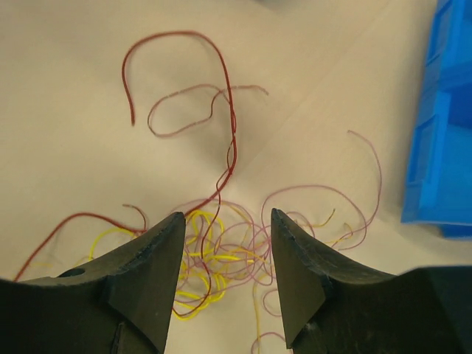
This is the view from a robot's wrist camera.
Operator: Under 6in from my fingertips to the divided blue bin located at <450, 70>?
Robot: no
